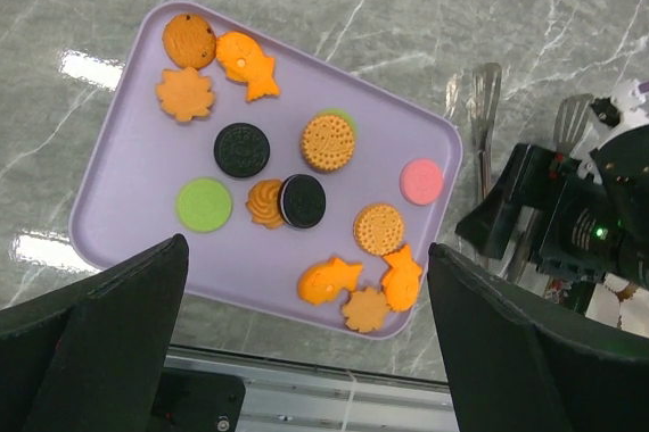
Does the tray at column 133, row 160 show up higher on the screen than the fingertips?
Yes.

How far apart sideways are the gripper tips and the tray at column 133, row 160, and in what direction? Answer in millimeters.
That's 146 mm to the left.

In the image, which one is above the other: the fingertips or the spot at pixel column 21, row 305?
The fingertips appear above the spot at pixel column 21, row 305 in the image.

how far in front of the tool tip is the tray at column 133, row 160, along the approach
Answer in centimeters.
About 16 cm, forward only.

